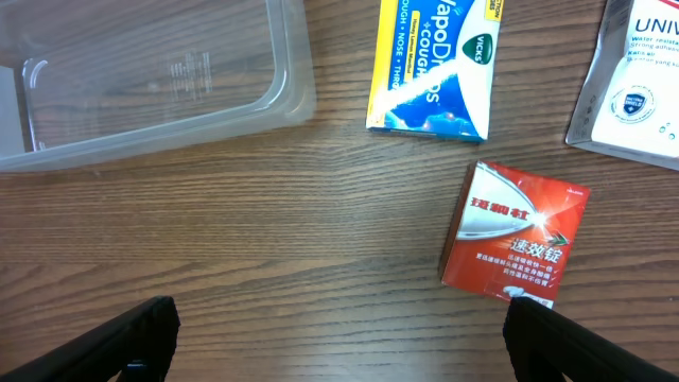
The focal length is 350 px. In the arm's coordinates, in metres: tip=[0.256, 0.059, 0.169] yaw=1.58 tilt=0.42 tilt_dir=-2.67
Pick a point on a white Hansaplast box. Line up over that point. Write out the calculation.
White Hansaplast box: at (626, 116)
Going straight down, the gripper lands at: (382, 222)
Offset right in the image ≈ 0.144 m
Offset up in the image ≈ 0.074 m
Image right, in the arm's axes = (cos(yaw), sin(yaw)) = (cos(1.58), sin(1.58)) = (-0.009, 1.000)
Image up, in the arm's axes = (-sin(yaw), cos(yaw)) = (-1.000, -0.009)
Move = offset right × image right + offset up × image up = 0.144 × (-0.009, 1.000) + 0.074 × (-1.000, -0.009) = (-0.075, 0.143) m
Goal = tip + move = (0.256, 0.059) + (-0.075, 0.143) = (0.181, 0.202) m
Length of the move = √((-0.075)² + 0.143²) = 0.161 m
Lined up before moving (within 0.02 m)? 0.161 ≥ 0.02, so no
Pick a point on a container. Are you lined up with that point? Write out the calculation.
Container: at (138, 77)
Going straight down, the gripper lands at: (382, 222)
Offset right in the image ≈ -0.225 m
Offset up in the image ≈ 0.124 m
Image right, in the arm's axes = (cos(yaw), sin(yaw)) = (cos(1.58), sin(1.58)) = (-0.009, 1.000)
Image up, in the arm's axes = (-sin(yaw), cos(yaw)) = (-1.000, -0.009)
Move = offset right × image right + offset up × image up = -0.225 × (-0.009, 1.000) + 0.124 × (-1.000, -0.009) = (-0.122, -0.226) m
Goal = tip + move = (0.256, 0.059) + (-0.122, -0.226) = (0.134, -0.167) m
Length of the move = √((-0.122)² + (-0.226)²) = 0.257 m
Lined up (within 0.02 m)? 0.257 ≥ 0.02, so no
